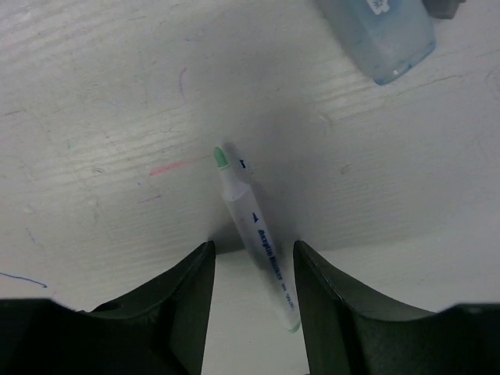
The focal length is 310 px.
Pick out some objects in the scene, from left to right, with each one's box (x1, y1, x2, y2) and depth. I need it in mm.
white marker: [214, 148, 300, 332], 136 mm
translucent blue bottle: [316, 0, 435, 85], 95 mm

